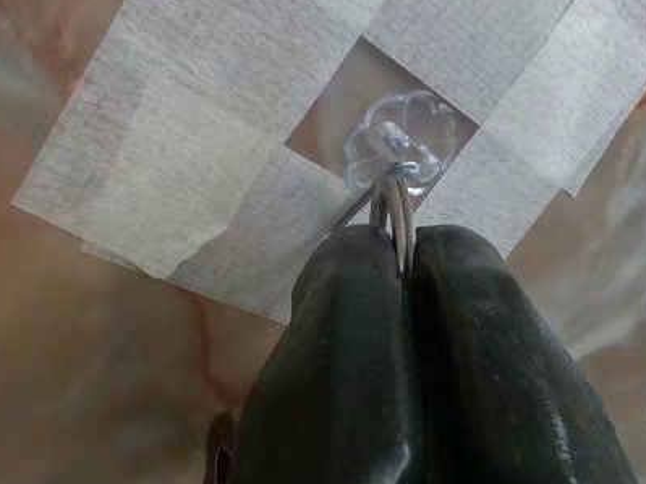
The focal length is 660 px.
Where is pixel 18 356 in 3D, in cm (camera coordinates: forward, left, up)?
(11.5, 5.3, -2.0)

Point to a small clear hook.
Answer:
(394,135)

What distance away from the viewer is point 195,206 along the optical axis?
0.11 meters

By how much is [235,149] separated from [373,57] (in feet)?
0.09

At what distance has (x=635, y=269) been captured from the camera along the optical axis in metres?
0.17

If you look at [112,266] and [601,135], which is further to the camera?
[601,135]

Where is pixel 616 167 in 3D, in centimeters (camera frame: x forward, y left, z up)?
(14.8, -6.8, 1.7)

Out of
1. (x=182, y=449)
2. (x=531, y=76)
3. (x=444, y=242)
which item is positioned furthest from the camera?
(x=182, y=449)

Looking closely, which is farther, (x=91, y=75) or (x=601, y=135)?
(x=601, y=135)

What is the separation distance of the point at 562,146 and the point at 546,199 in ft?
0.04

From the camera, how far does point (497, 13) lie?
0.11m

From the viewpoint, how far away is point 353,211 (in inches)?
4.95

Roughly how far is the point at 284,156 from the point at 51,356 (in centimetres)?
5.5

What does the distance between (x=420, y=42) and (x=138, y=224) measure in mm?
57

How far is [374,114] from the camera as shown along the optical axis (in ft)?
0.38

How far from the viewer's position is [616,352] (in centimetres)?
19.2

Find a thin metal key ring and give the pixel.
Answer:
(394, 199)

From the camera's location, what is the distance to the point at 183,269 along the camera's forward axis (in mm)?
118

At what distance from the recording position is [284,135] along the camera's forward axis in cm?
11.0
